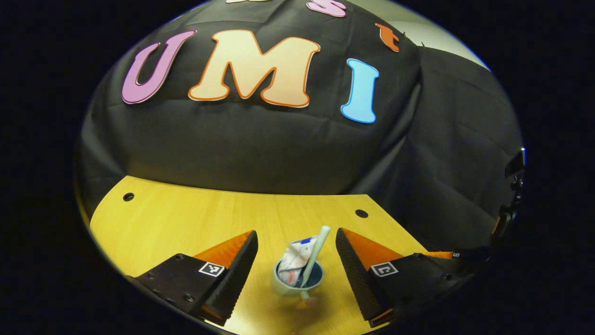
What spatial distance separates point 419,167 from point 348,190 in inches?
14.62

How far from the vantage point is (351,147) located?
52.9cm

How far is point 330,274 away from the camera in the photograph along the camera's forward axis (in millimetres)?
262

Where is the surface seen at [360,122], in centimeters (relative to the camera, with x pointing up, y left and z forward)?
(18.5, -22.5, 49.1)

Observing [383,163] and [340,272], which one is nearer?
[340,272]

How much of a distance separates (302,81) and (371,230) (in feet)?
1.956

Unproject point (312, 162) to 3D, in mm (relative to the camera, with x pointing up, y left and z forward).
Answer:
(20, -53, 517)

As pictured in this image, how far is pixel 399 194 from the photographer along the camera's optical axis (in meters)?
0.640

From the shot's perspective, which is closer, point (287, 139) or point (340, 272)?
point (340, 272)

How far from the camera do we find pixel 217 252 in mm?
88

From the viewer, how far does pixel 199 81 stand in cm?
28.4

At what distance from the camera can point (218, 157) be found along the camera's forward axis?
41.8 cm

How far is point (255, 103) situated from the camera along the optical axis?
382 millimetres

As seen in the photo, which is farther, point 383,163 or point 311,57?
point 383,163

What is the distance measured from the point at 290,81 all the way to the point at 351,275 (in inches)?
19.03

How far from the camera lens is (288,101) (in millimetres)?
405

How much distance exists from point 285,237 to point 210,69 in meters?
0.566

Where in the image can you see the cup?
(298, 281)
